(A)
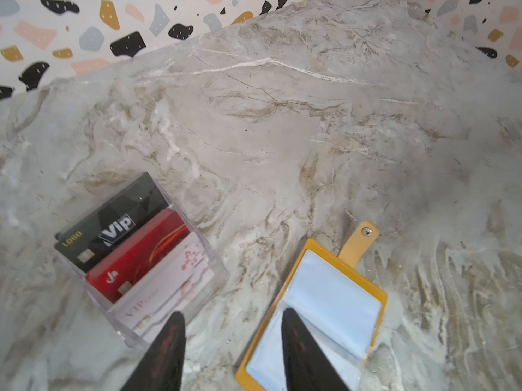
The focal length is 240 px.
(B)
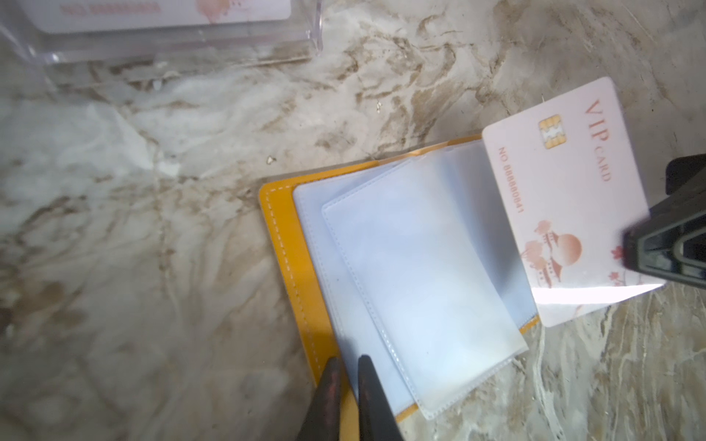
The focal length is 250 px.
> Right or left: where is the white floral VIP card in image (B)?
right
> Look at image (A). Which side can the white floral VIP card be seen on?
left
